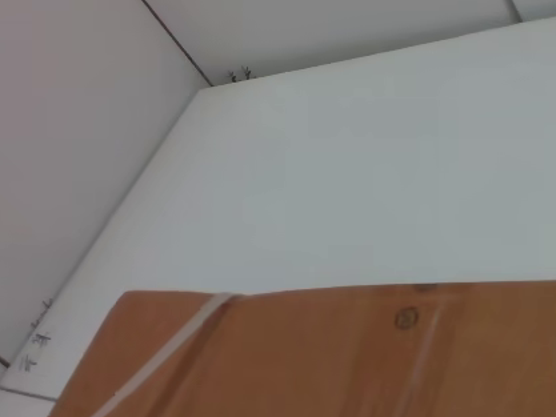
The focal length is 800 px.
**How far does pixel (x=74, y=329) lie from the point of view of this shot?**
Pixel (x=74, y=329) sits about 796 millimeters away.

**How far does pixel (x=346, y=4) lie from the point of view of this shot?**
Pixel (x=346, y=4) sits about 766 millimeters away.

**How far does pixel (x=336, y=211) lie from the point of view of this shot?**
Pixel (x=336, y=211) sits about 652 millimeters away.

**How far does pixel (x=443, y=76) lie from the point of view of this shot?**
Pixel (x=443, y=76) sits about 686 millimeters away.

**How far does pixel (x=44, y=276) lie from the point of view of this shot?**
Pixel (x=44, y=276) sits about 846 millimeters away.

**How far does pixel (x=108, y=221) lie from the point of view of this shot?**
Pixel (x=108, y=221) sits about 906 millimeters away.

